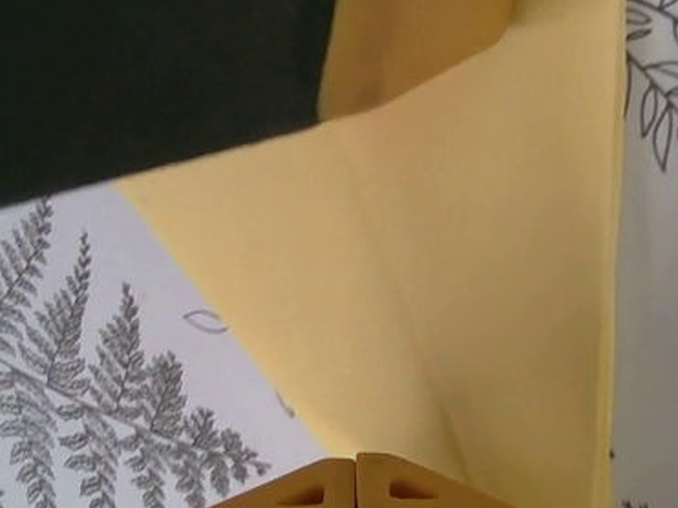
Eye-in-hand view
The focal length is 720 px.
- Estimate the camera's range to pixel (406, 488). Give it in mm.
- It's 84 mm away.
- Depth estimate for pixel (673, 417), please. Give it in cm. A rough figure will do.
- Estimated at 8 cm.
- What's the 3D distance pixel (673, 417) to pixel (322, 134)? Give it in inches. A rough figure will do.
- Looks like 2 in.
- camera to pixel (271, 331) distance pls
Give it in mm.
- Looks like 113 mm.
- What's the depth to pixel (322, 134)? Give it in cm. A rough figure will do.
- 10 cm from the camera.
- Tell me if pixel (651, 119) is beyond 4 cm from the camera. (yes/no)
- yes
